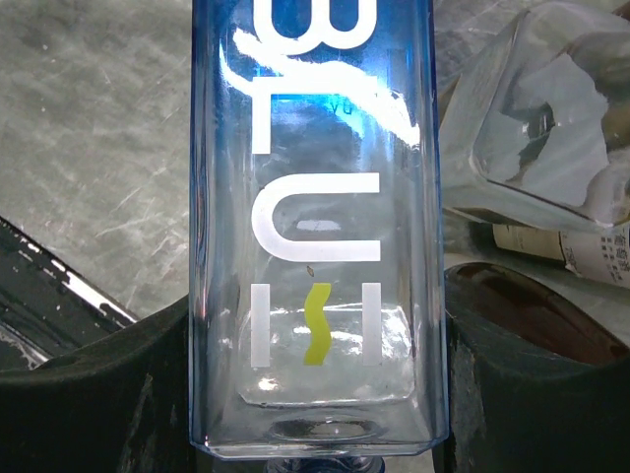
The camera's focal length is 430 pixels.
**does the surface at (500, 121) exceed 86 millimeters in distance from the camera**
Yep.

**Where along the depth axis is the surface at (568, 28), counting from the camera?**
117 millimeters.

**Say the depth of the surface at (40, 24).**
319 millimeters.

